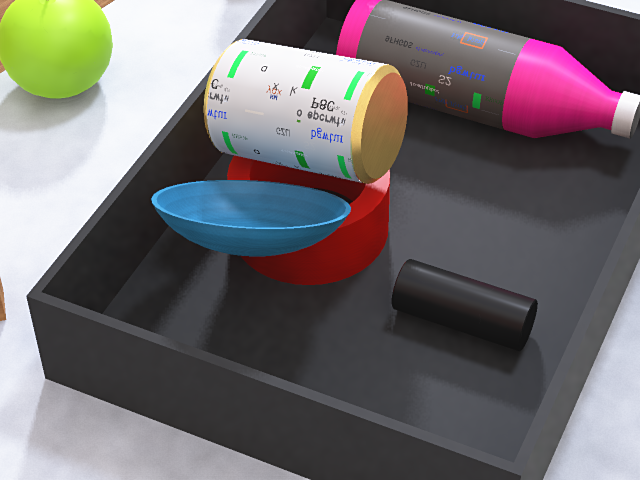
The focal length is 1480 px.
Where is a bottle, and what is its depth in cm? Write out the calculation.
Location: (485, 72)
Opposite edges: (476, 121), (502, 31)
Size in pixels = sqrt((502 - 476)^2 + (121 - 31)^2) = 94 px
Physical size: about 6.5 cm
Depth = focal length * physical size / size in pixels = 1480 * 6.5 / 94 = 102.3 cm
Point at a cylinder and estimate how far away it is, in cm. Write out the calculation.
Location: (464, 304)
Opposite edges: (396, 281), (532, 326)
Size in pixels = sqrt((532 - 396)^2 + (326 - 281)^2) = 143 px
Physical size: about 8.7 cm
Depth = focal length * physical size / size in pixels = 1480 * 8.7 / 143 = 90.0 cm
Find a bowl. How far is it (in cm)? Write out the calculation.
Location: (250, 212)
Opposite edges: (163, 218), (345, 218)
Size in pixels = 345 - 163 = 182 px
Physical size: about 10.5 cm
Depth = focal length * physical size / size in pixels = 1480 * 10.5 / 182 = 85.4 cm
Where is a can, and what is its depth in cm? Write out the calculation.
Location: (306, 110)
Opposite edges: (206, 87), (404, 130)
Size in pixels = sqrt((404 - 206)^2 + (130 - 87)^2) = 203 px
Physical size: about 12.7 cm
Depth = focal length * physical size / size in pixels = 1480 * 12.7 / 203 = 92.6 cm
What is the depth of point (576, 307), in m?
0.934
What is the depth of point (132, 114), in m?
1.074
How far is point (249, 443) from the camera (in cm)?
85.1
